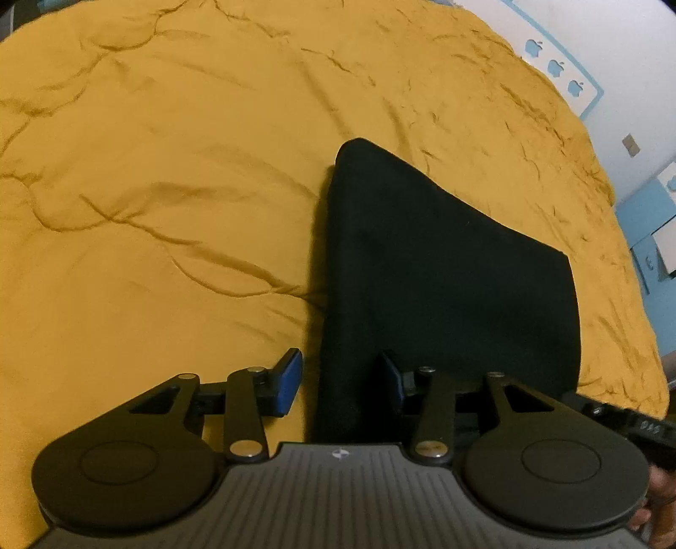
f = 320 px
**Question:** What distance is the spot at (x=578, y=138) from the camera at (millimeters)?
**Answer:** 985 millimeters or so.

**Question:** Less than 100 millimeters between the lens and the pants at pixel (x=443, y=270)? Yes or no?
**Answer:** no

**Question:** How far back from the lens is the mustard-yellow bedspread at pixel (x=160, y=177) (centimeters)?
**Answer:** 15.3 centimeters or so.

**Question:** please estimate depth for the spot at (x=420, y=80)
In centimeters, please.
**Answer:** I'd say 44.8 centimeters.

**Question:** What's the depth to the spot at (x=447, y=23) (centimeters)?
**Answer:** Around 80.5 centimeters.

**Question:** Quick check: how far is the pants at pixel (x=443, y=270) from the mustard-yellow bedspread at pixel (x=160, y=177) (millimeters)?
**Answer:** That's roughly 171 millimeters.

